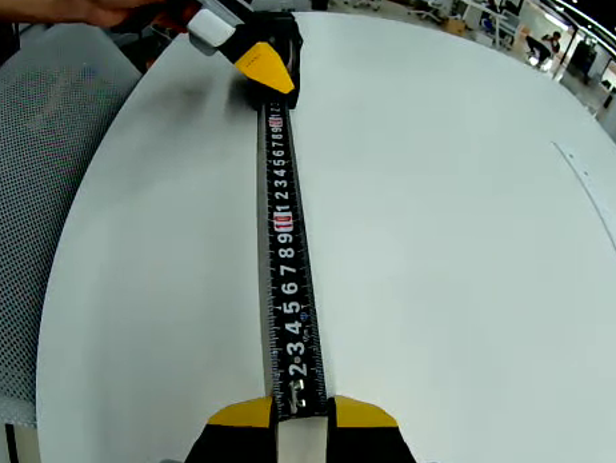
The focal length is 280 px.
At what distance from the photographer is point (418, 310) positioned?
0.481ft

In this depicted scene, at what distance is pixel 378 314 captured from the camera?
0.145 m

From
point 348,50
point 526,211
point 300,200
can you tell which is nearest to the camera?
point 300,200

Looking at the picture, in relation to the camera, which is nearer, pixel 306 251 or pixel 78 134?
pixel 306 251

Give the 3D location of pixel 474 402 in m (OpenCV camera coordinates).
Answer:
(0.095, 0.093, 0.117)

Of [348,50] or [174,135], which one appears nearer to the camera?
[174,135]

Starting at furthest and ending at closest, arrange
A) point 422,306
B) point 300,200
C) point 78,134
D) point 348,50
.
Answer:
point 348,50 > point 78,134 > point 300,200 > point 422,306

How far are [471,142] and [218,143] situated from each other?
0.778 feet

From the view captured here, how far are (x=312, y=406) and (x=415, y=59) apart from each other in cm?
45.3

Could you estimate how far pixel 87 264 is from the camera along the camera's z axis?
152 millimetres

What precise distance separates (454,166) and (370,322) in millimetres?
158

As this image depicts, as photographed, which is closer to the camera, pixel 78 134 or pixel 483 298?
pixel 483 298

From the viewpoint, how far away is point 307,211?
18.0 centimetres

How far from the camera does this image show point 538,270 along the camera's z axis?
0.164 m

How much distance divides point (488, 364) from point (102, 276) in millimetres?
250

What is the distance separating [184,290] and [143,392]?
64 millimetres

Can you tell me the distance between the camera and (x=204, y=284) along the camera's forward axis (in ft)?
0.491

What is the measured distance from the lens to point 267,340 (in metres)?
0.134

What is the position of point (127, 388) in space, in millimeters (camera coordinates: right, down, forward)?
(-99, 83, 113)

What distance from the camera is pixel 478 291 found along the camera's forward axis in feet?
0.505

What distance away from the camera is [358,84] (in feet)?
0.919

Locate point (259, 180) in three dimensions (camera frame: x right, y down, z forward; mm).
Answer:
(-33, -35, 188)

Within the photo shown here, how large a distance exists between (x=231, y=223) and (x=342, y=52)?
1.031 feet
